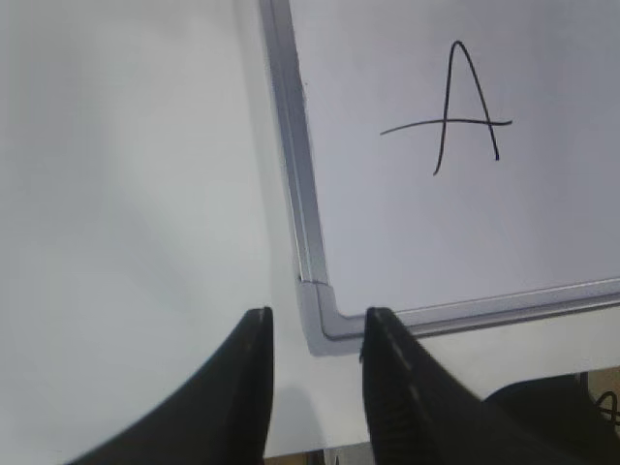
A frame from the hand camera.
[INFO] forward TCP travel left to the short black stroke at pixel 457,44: 0.21 m.
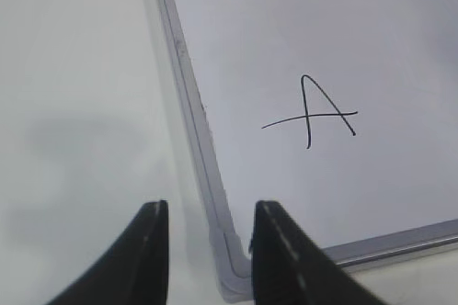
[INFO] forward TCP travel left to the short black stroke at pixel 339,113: 0.26 m.
